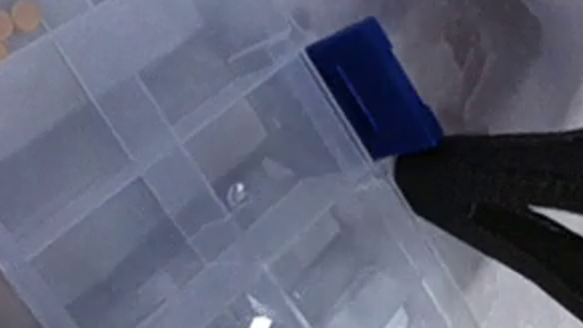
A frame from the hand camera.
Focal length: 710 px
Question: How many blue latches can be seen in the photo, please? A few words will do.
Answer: One blue latch

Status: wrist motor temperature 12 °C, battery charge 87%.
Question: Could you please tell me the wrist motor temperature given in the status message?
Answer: The wrist motor temperature is 12 °C.

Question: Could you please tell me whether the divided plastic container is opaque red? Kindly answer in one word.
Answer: No

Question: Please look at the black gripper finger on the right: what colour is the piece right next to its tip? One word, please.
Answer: Blue

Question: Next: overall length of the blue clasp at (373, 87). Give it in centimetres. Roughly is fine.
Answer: 3 centimetres

